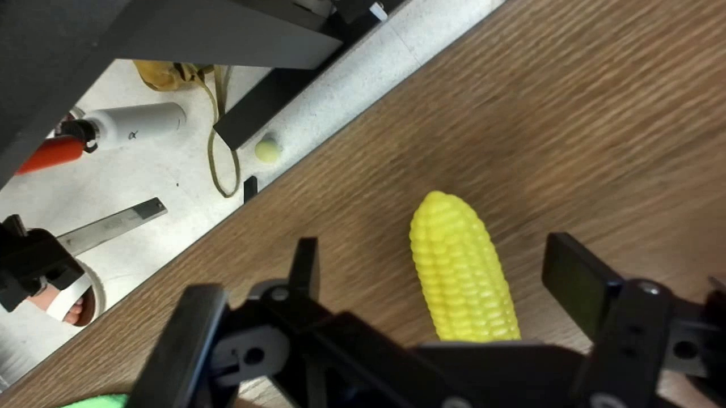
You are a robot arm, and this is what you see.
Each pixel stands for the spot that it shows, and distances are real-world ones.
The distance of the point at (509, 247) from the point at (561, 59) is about 8.0 centimeters.
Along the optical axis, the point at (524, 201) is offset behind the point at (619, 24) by 2.6 centimeters.
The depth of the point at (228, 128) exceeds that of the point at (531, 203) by 68.4 centimeters.
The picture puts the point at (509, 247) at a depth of 18.6 centimeters.
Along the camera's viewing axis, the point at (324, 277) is 20.7 centimeters out.
